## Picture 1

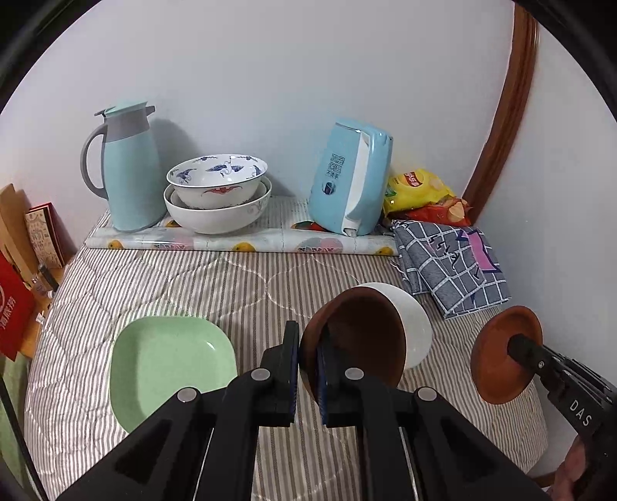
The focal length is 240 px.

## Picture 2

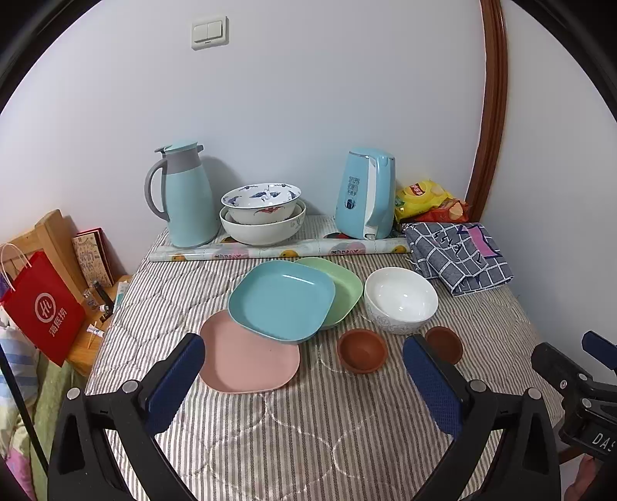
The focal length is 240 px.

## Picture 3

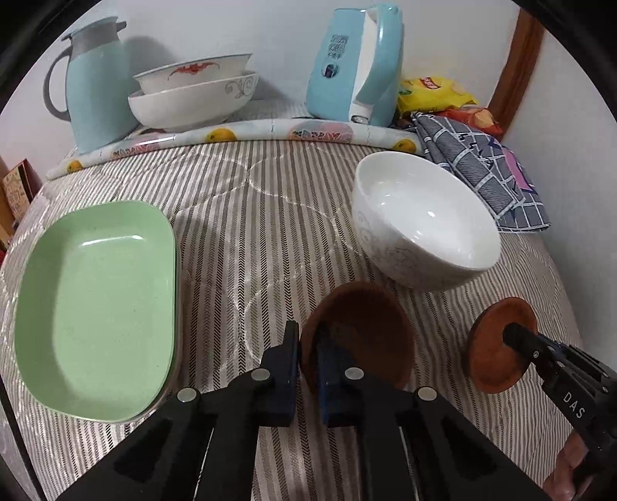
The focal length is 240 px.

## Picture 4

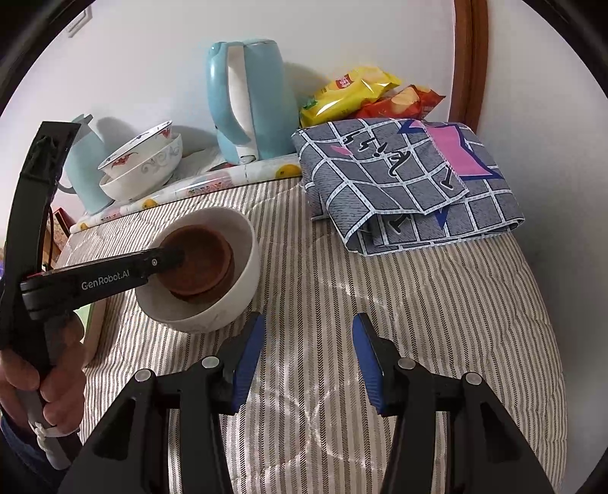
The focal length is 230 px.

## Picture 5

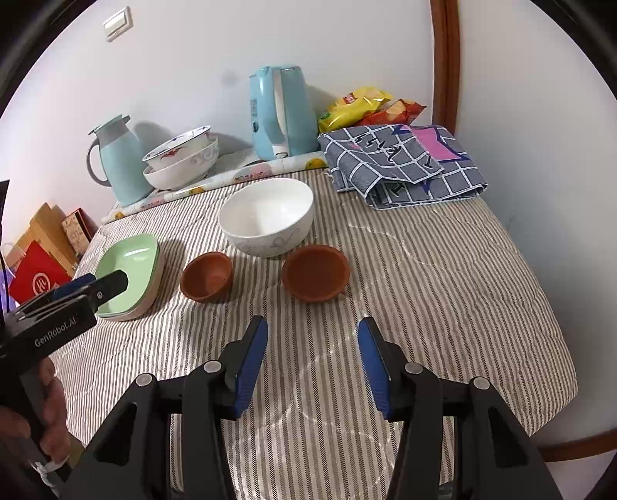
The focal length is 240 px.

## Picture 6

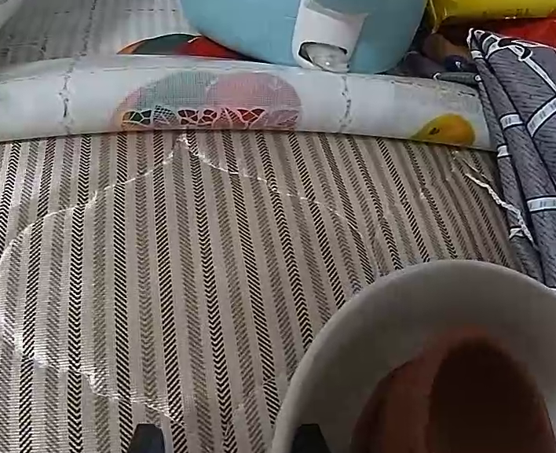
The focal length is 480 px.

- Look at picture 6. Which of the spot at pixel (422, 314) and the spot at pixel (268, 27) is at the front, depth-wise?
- The spot at pixel (422, 314)
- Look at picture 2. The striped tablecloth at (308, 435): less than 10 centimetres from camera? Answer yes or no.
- No
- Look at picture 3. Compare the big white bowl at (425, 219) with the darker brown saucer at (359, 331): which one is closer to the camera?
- The darker brown saucer
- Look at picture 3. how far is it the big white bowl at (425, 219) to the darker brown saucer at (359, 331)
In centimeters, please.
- 12.5 centimetres
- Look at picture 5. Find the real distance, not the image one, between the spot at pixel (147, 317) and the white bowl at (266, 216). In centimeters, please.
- 22.7 centimetres
